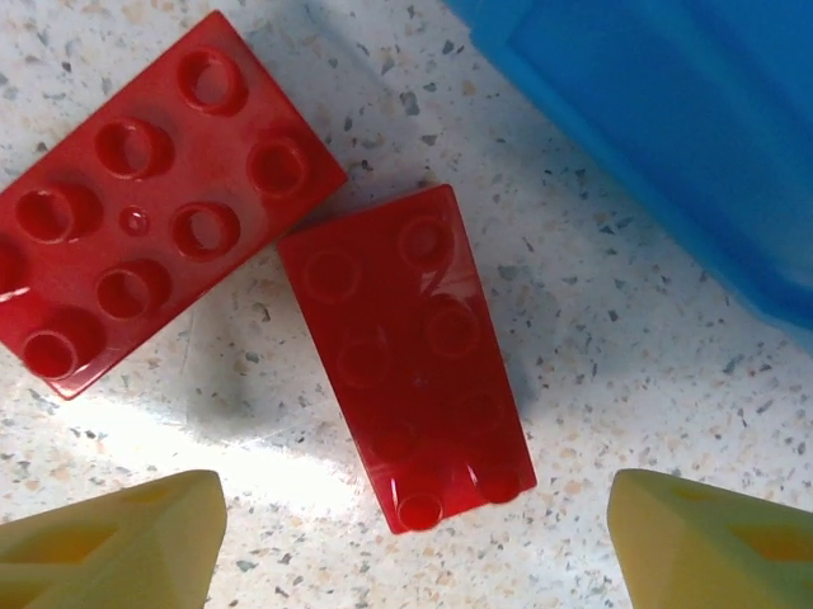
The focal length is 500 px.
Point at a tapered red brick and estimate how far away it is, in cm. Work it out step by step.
Pixel: (407, 357)
Edges: (334, 389), (495, 336)
Span in pixels = √((495 - 334)² + (389 - 336)²) = 169 px
Real span ≈ 3.1 cm
Distance = focal length × real span / span in pixels = 500 × 3.1 / 169 = 9.2 cm
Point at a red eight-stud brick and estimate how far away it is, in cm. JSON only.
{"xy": [141, 204], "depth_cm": 7.8}
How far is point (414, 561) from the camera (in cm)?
12.6
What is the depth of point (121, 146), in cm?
7.6
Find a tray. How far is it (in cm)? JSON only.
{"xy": [661, 141], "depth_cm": 6.6}
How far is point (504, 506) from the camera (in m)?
0.124
